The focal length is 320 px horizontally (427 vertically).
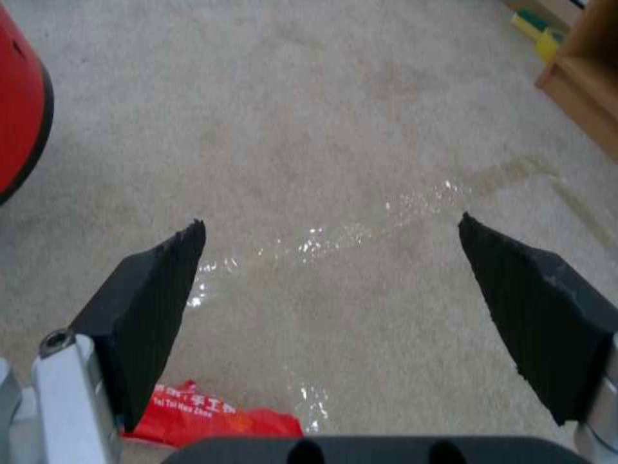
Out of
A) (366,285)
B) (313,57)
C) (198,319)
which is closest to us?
(198,319)

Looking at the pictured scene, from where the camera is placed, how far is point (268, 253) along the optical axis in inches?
16.60

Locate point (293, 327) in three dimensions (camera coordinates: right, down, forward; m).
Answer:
(-0.021, 0.085, 0.381)

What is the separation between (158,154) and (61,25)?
0.994ft

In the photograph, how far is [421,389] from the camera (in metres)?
0.377

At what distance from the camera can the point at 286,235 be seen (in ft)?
1.448

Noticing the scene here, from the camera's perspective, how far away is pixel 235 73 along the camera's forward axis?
591mm

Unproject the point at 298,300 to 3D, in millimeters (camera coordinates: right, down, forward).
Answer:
(-16, 64, 399)

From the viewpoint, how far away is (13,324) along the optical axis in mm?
321

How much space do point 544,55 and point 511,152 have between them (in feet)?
1.471

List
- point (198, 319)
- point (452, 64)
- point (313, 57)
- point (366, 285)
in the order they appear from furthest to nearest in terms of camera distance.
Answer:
point (452, 64) > point (313, 57) > point (366, 285) > point (198, 319)

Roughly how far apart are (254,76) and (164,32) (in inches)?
7.48

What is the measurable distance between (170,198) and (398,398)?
0.351m

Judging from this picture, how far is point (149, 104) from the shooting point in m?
0.507

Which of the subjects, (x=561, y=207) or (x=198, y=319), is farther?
(x=561, y=207)

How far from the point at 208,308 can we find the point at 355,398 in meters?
0.187

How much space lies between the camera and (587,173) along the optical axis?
0.676m

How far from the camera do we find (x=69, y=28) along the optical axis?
55.5 cm

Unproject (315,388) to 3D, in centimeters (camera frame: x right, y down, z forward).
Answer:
(0.6, 13.1, 35.3)

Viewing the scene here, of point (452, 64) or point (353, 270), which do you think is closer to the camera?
point (353, 270)

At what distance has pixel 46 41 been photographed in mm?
527

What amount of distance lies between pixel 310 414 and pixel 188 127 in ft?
1.222

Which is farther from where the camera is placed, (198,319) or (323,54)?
(323,54)
